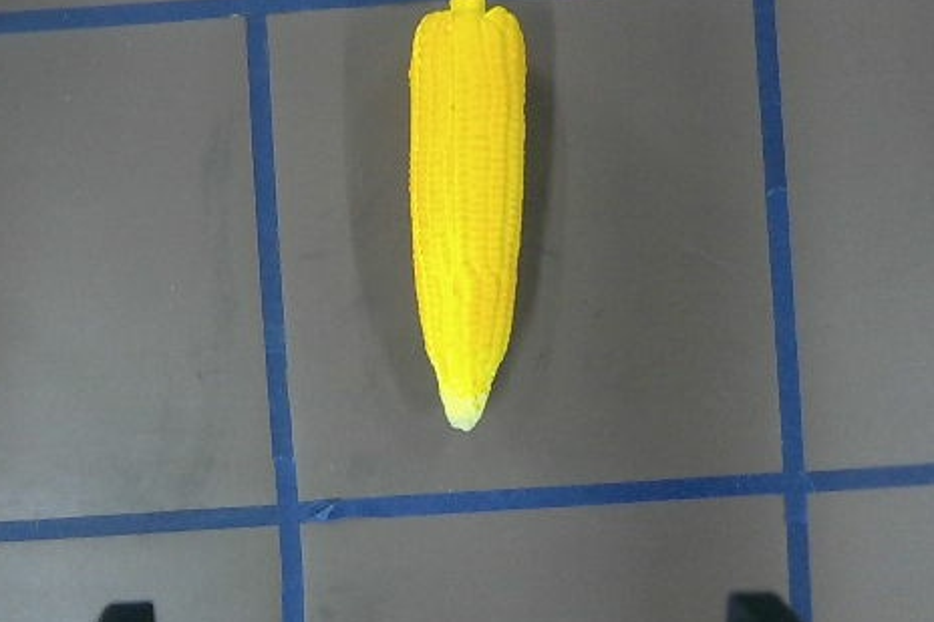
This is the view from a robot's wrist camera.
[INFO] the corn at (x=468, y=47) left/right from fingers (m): 0.028 to the right
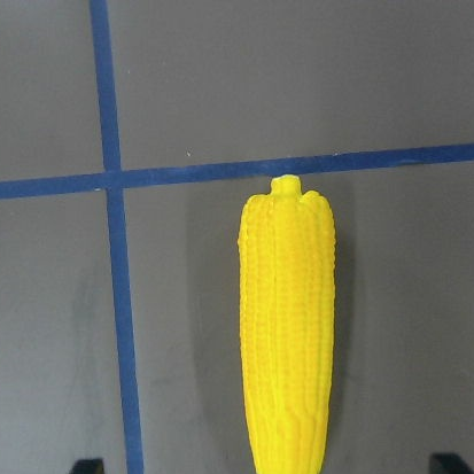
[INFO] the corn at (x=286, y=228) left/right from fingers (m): 0.017 to the right
